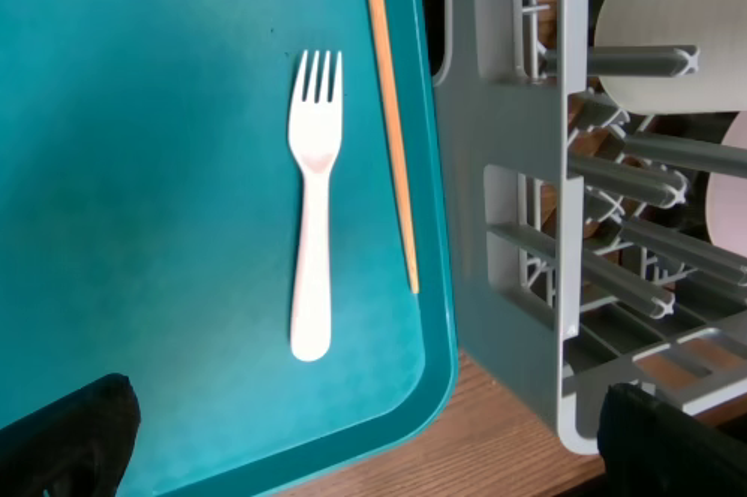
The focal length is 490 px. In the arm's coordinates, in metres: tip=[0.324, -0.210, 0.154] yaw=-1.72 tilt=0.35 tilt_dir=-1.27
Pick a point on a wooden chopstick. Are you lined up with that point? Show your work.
Wooden chopstick: at (389, 127)
Spot straight below the gripper: (267, 203)
Gap right in the picture ≈ 0.062 m
Gap up in the picture ≈ 0.036 m
Picture right, in the arm's axes = (cos(yaw), sin(yaw)) = (cos(-1.72), sin(-1.72)) = (-0.149, -0.989)
Picture up, in the arm's axes = (-sin(yaw), cos(yaw)) = (0.989, -0.149)
Move = gap right · picture right + gap up · picture up = 0.062 · (-0.149, -0.989) + 0.036 · (0.989, -0.149) = (0.026, -0.067) m
Goal = tip + move = (0.324, -0.210) + (0.026, -0.067) = (0.350, -0.277) m
Length of the move = √(0.026² + (-0.067)²) = 0.072 m
Lined up (within 0.02 m)? 0.072 ≥ 0.02, so no
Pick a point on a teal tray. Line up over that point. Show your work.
Teal tray: at (96, 189)
Spot straight below the gripper: (267, 203)
Gap right in the picture ≈ -0.073 m
Gap up in the picture ≈ 0.011 m
Picture right, in the arm's axes = (cos(yaw), sin(yaw)) = (cos(-1.72), sin(-1.72)) = (-0.149, -0.989)
Picture up, in the arm's axes = (-sin(yaw), cos(yaw)) = (0.989, -0.149)
Move = gap right · picture right + gap up · picture up = -0.073 · (-0.149, -0.989) + 0.011 · (0.989, -0.149) = (0.022, 0.071) m
Goal = tip + move = (0.324, -0.210) + (0.022, 0.071) = (0.346, -0.139) m
Length of the move = √(0.022² + 0.071²) = 0.074 m
Lined up to begin with (within 0.02 m)? 0.074 ≥ 0.02, so no
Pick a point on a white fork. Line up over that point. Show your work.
White fork: at (316, 110)
Spot straight below the gripper: (267, 203)
Gap right in the picture ≈ 0.025 m
Gap up in the picture ≈ 0.044 m
Picture right, in the arm's axes = (cos(yaw), sin(yaw)) = (cos(-1.72), sin(-1.72)) = (-0.149, -0.989)
Picture up, in the arm's axes = (-sin(yaw), cos(yaw)) = (0.989, -0.149)
Move = gap right · picture right + gap up · picture up = 0.025 · (-0.149, -0.989) + 0.044 · (0.989, -0.149) = (0.040, -0.031) m
Goal = tip + move = (0.324, -0.210) + (0.040, -0.031) = (0.364, -0.241) m
Length of the move = √(0.040² + (-0.031)²) = 0.051 m
Lined up to begin with (within 0.02 m)? 0.051 ≥ 0.02, so no
